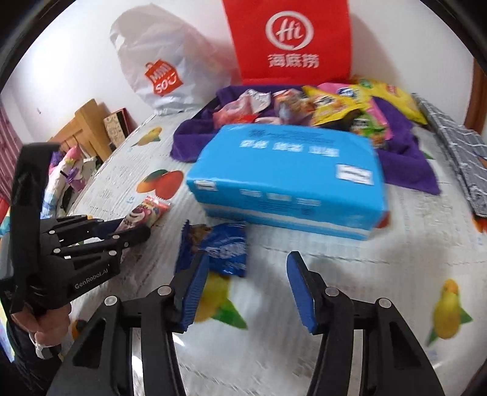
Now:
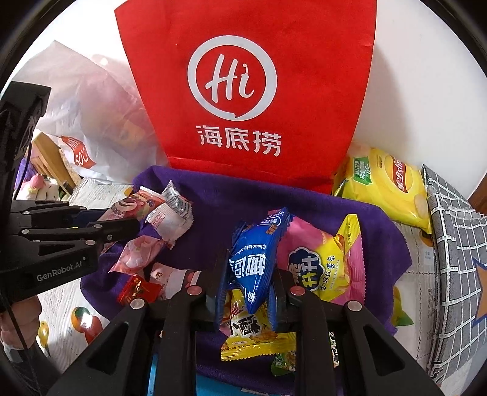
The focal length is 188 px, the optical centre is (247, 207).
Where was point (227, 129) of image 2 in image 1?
[288, 55]
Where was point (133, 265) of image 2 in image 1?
[233, 112]
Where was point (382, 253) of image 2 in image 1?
[390, 114]
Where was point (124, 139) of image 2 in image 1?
[210, 67]
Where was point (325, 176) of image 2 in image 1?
[343, 78]
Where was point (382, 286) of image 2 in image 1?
[397, 124]
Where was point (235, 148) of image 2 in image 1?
[291, 66]
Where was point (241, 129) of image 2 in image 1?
[296, 54]
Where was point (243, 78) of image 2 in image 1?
[296, 29]
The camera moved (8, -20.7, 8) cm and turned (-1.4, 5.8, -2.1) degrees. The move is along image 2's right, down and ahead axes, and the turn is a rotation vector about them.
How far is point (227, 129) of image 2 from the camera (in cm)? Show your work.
Match in image 1: (288, 55)
Lens distortion: too large to triangulate
Depth by eye ≈ 17.8 cm
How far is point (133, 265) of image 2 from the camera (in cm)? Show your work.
Match in image 1: (233, 112)
Lens distortion: too large to triangulate
Depth by eye ≈ 16.4 cm
